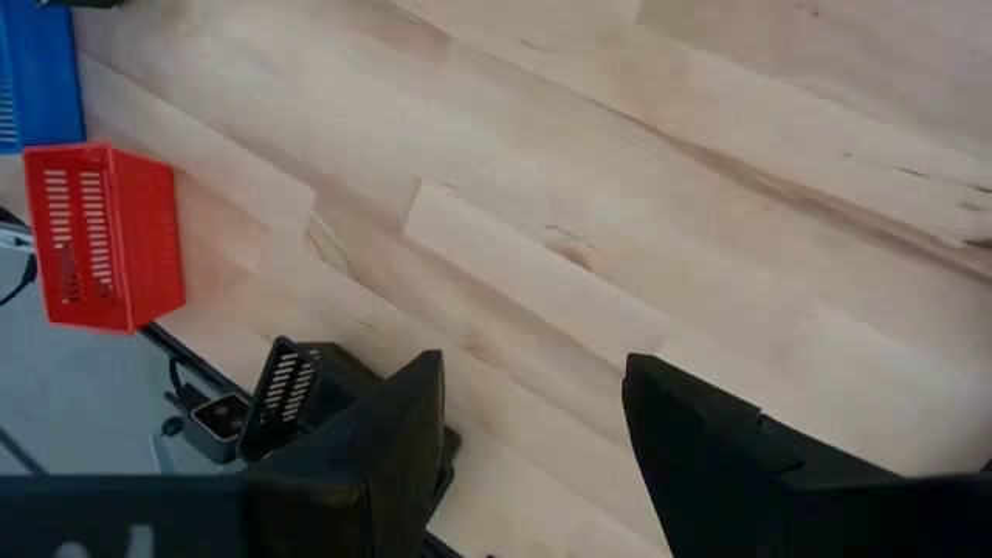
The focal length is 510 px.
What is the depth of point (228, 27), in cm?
39.9
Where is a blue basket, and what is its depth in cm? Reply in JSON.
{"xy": [39, 79], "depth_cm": 43.5}
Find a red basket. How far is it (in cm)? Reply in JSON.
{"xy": [129, 254], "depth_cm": 39.7}
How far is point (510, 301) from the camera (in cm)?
34.6
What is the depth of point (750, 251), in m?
0.292
